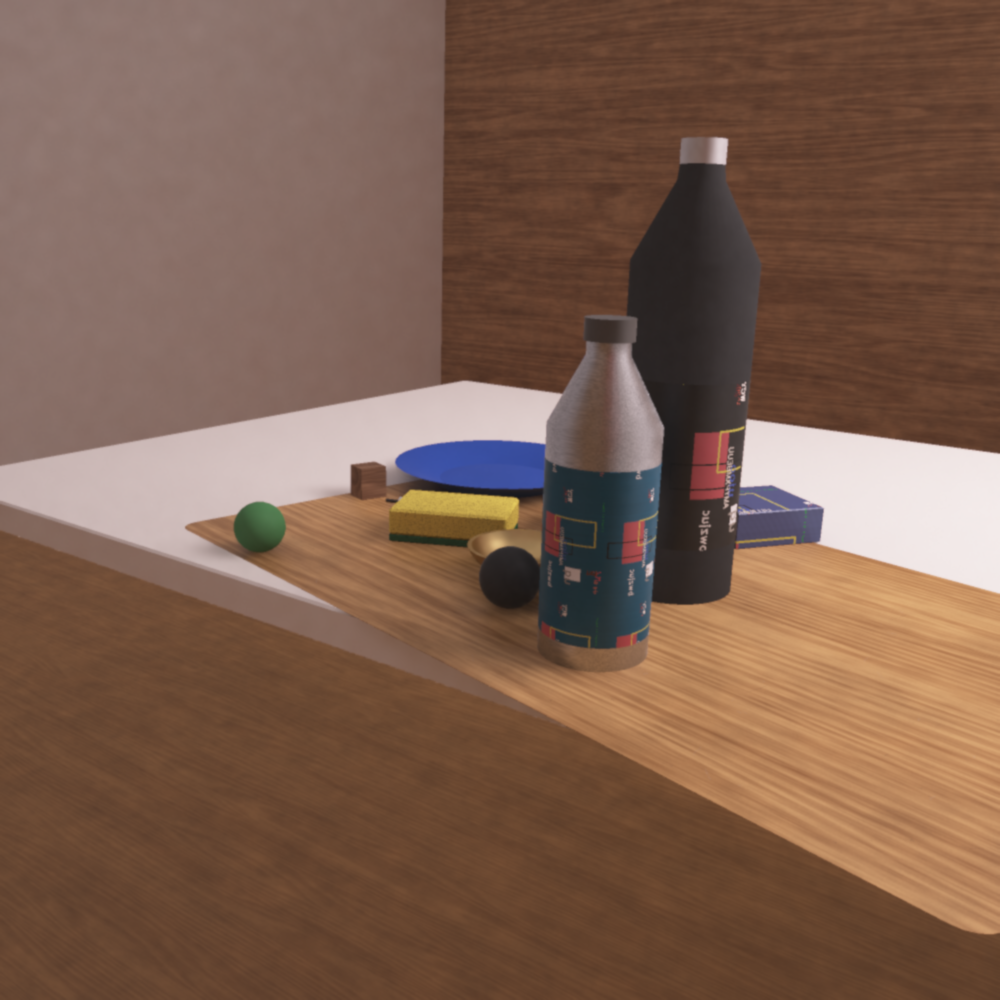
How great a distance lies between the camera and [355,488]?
943 millimetres

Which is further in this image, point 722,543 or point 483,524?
point 483,524

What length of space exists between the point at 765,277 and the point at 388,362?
65.40 inches

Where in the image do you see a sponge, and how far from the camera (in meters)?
[449, 517], 0.804 meters

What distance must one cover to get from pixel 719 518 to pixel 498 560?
15.7 centimetres

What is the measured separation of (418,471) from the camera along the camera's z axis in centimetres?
99.7

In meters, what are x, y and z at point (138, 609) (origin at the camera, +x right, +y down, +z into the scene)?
(-0.849, 0.257, 2.347)

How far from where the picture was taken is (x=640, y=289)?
66.4 centimetres

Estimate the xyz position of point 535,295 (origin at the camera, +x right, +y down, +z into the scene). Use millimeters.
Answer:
(156, -902, 4404)

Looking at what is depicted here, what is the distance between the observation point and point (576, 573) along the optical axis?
1.894ft

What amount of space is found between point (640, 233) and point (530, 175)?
1.925ft

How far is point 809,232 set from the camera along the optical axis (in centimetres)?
368.4

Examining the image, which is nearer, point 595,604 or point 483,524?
point 595,604

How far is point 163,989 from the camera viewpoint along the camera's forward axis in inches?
47.30

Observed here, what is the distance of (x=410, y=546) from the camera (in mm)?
808

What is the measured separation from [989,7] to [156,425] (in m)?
3.093

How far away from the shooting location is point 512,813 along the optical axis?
158.0 cm

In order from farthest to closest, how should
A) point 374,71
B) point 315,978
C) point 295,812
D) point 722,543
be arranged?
point 374,71
point 295,812
point 315,978
point 722,543
